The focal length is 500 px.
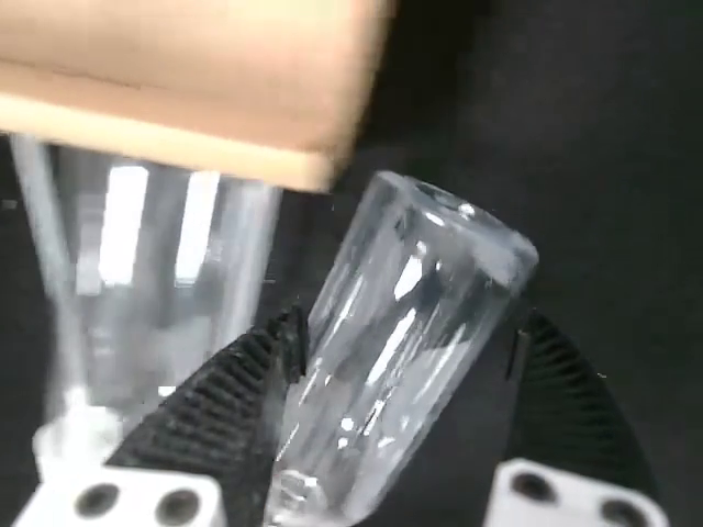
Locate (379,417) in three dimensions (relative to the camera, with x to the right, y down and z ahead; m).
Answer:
(0.011, 0.051, 0.159)

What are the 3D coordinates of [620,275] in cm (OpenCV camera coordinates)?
(8.0, 0.5, 14.6)

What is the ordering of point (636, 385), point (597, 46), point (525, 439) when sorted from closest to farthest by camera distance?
point (525, 439) → point (597, 46) → point (636, 385)

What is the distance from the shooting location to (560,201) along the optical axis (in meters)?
0.138

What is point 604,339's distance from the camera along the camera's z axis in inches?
6.01

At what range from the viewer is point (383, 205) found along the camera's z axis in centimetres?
14.0

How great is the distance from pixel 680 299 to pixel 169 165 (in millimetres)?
150

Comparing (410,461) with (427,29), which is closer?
(427,29)

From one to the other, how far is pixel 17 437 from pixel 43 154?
0.310 feet

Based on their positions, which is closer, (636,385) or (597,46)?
(597,46)

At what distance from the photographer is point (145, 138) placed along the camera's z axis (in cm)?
8.3

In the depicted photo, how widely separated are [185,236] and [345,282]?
4.7 cm

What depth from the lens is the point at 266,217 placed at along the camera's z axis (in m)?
0.139

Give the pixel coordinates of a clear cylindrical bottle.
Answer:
[406,318]

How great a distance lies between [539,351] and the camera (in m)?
0.107

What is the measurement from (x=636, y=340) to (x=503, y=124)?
79 millimetres

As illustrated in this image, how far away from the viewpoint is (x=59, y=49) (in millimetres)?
125

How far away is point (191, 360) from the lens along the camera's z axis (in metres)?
0.151
